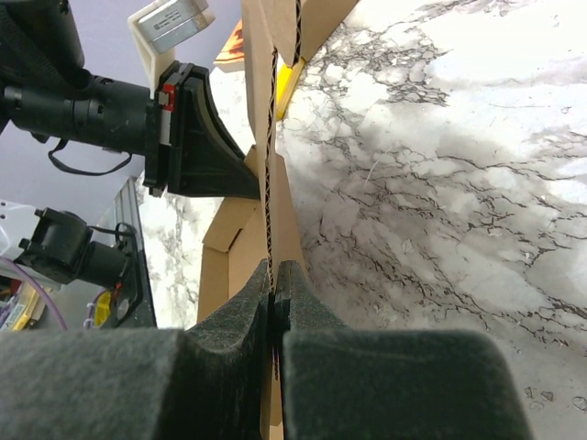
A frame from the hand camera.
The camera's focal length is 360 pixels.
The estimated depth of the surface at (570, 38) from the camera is 229 millimetres.
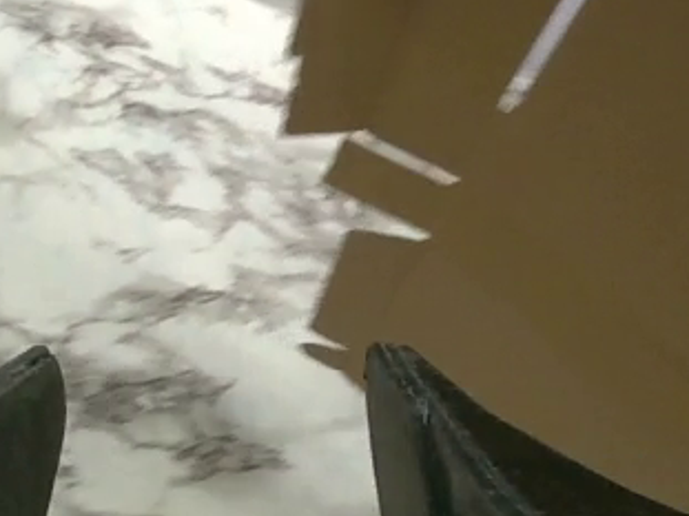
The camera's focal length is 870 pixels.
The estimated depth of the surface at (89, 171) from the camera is 495 millimetres.
